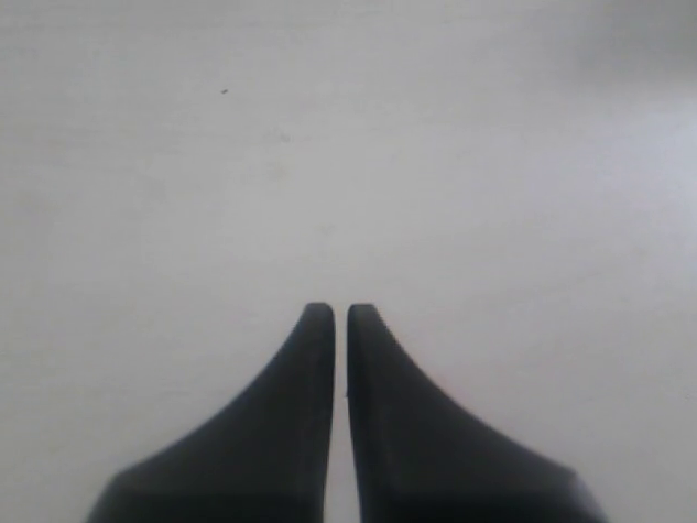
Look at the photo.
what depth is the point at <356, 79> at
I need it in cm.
about 21.9 centimeters
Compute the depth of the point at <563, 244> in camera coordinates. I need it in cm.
about 24.5 centimeters
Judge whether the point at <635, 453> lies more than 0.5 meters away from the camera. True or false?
false
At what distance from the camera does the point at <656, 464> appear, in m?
about 0.256 meters
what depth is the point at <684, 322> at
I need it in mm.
about 263 millimeters
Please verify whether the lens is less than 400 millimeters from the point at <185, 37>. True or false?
true
